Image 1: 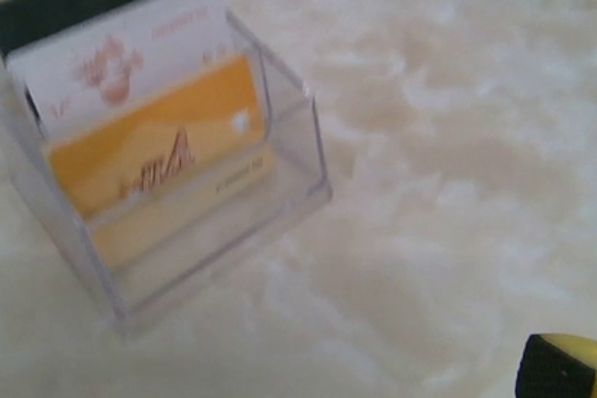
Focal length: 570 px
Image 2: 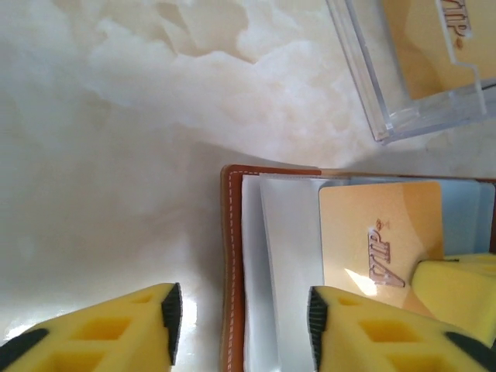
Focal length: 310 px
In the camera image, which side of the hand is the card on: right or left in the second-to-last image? left
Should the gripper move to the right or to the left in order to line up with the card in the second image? right
